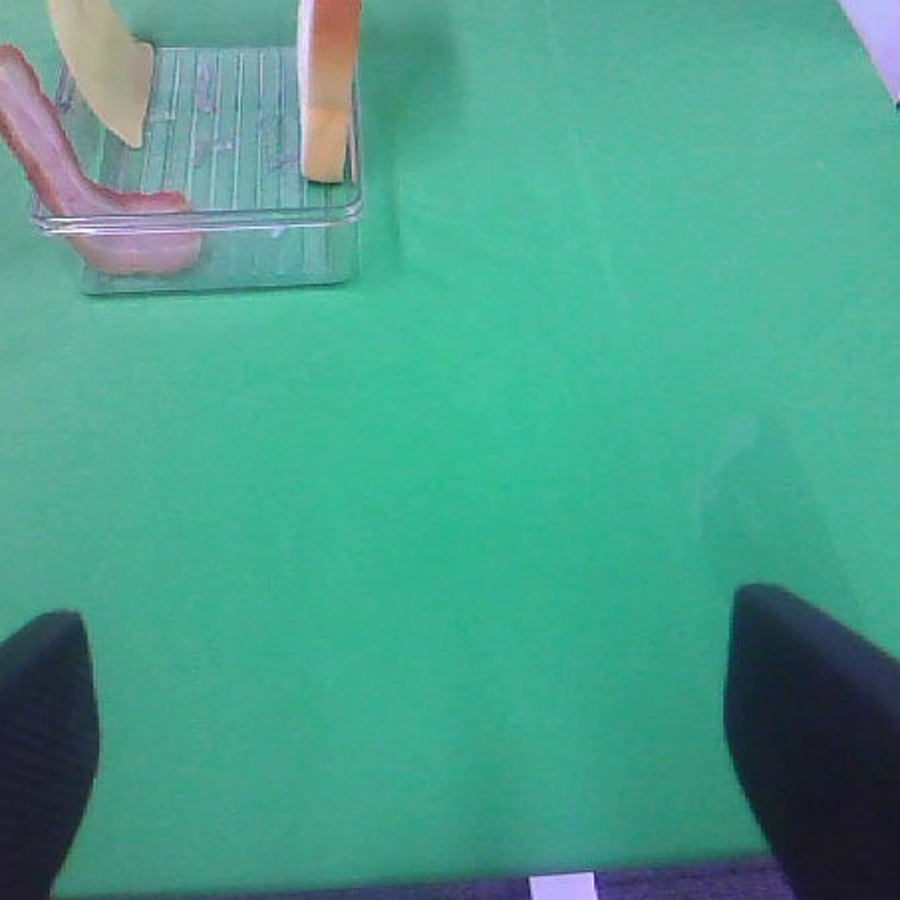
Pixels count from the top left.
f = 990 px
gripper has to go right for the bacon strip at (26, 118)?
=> No.
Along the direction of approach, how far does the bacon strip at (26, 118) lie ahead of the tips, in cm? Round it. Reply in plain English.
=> Projected onto the approach axis, the distance from the fingertips to the bacon strip at (26, 118) comes to 31 centimetres.
